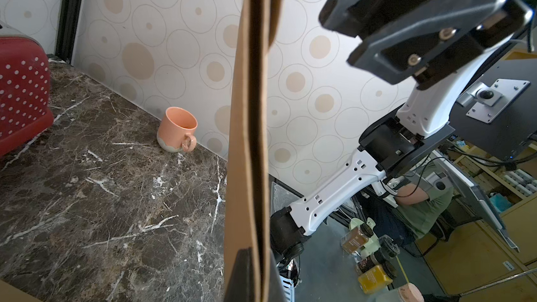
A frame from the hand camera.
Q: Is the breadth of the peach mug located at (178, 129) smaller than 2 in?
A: No
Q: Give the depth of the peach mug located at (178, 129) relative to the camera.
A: Approx. 21.9 in
